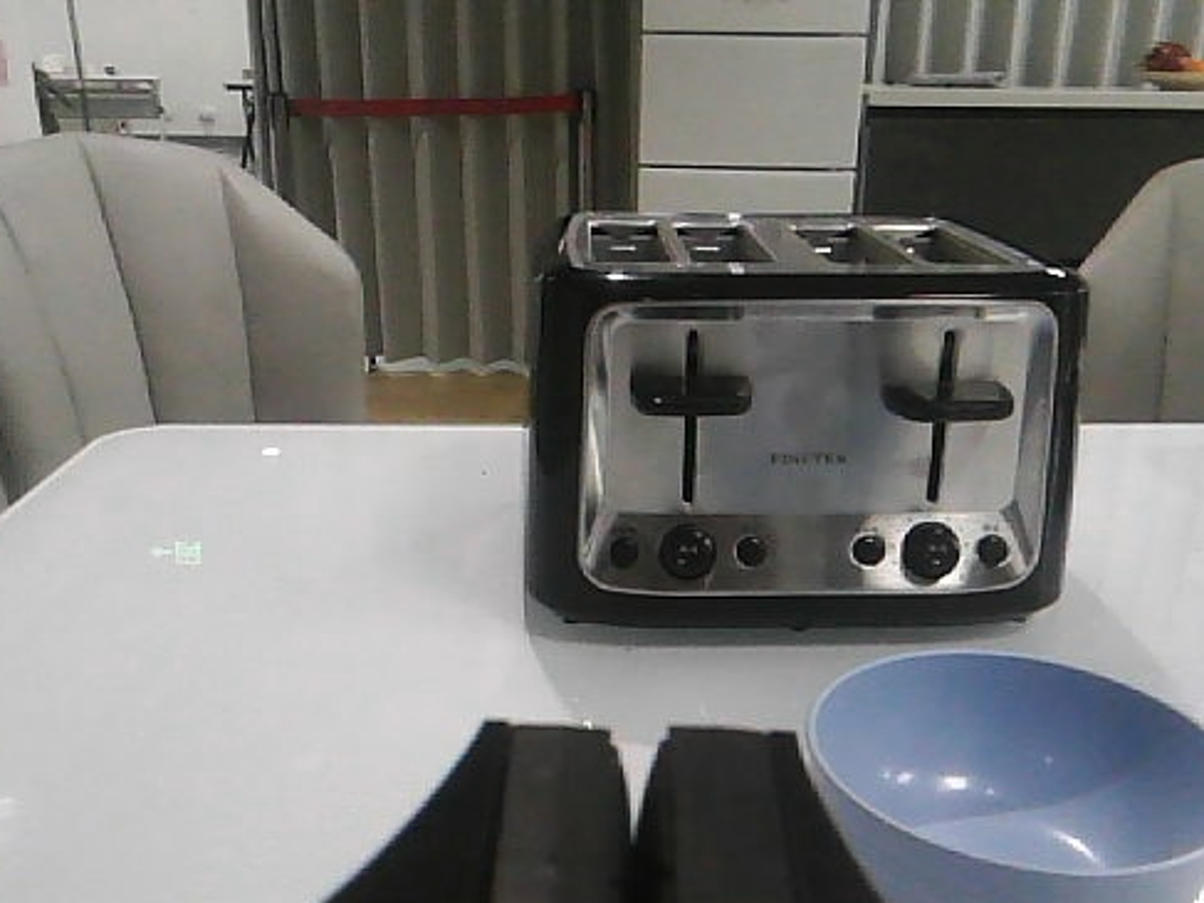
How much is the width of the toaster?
24.9 centimetres
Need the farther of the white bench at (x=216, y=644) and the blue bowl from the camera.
The white bench
